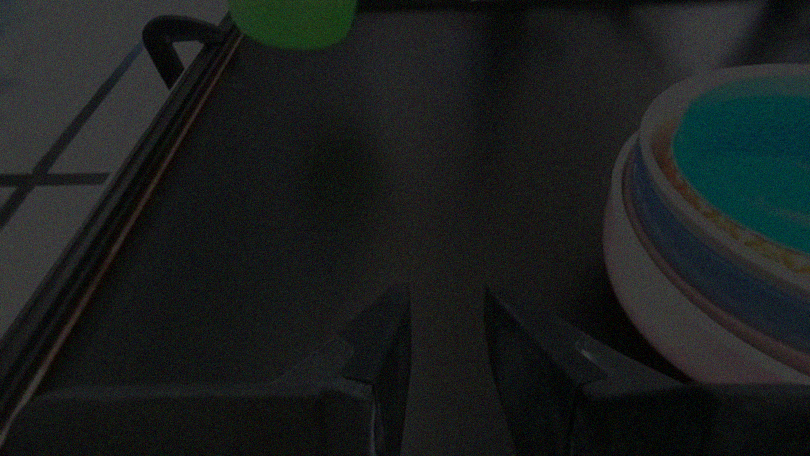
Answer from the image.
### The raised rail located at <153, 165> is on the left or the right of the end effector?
left

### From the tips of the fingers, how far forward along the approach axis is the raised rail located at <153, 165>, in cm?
25.5

